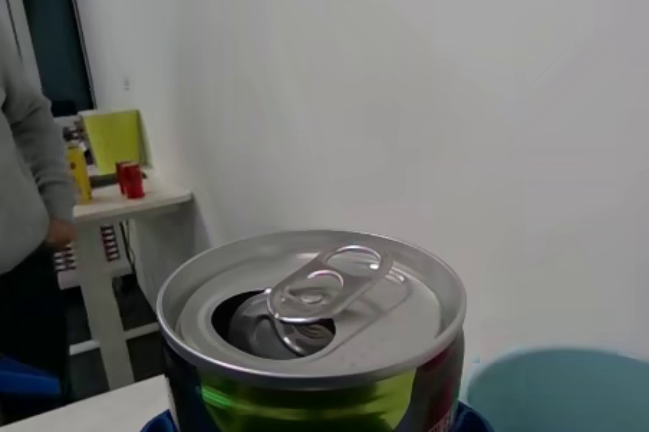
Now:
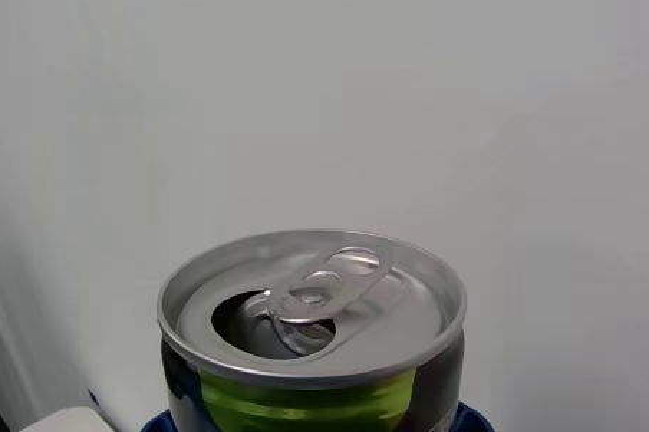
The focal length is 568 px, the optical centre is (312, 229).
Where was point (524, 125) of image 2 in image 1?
out of view
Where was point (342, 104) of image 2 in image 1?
[589, 85]
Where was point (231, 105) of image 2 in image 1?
[509, 89]
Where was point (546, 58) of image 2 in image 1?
out of view
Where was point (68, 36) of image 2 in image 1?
[379, 50]
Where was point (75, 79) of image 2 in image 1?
[377, 78]
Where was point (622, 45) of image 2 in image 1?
out of view
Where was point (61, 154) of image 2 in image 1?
[346, 131]
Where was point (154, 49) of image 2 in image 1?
[454, 57]
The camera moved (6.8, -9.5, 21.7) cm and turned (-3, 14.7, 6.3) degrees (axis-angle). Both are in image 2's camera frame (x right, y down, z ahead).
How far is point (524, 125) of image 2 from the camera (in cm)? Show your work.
Same point in image 1: out of view, so can't triangulate
Depth by eye: about 17.3 cm
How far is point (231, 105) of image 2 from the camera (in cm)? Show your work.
Same point in image 1: (509, 89)
Lens distortion: small
Corrected for the turn = (509, 89) rotated by (3, -14.7, -6.3) degrees = (341, 52)
Shift in x = 341 - 231 = 110 px
Pixels from centre = 341 - 312 = 29 px
Depth = (focal length * move right - pixels from centre * move ahead) / shift = (568 * 6.8 - 29 * 21.7) / 110 = (3862.4 - 629.3) / 110 = 3233.1 / 110 = 29.4 cm
